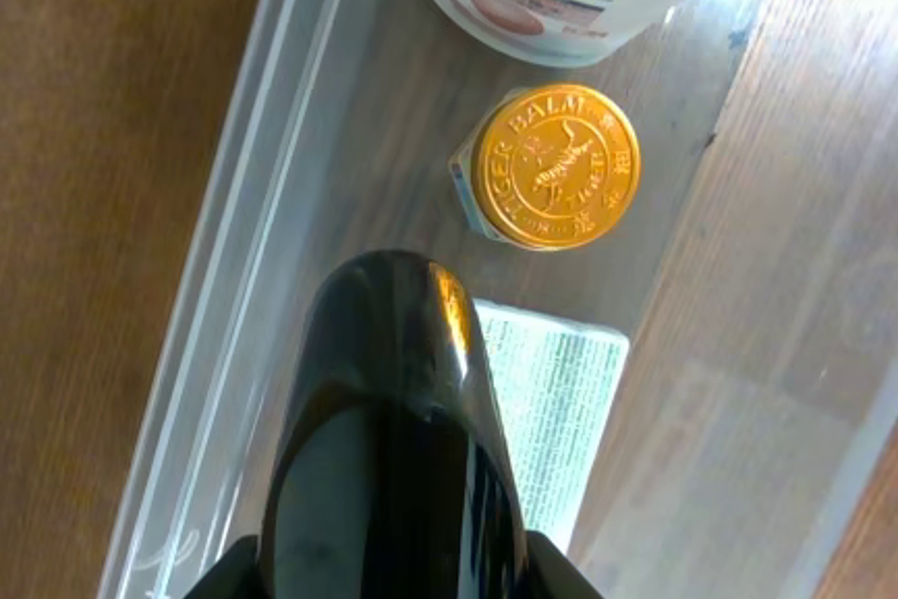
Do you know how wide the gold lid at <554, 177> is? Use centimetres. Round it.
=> 4
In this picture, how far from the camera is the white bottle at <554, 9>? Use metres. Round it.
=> 0.14
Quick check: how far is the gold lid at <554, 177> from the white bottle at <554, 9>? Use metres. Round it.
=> 0.04
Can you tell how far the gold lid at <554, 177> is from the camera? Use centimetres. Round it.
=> 16
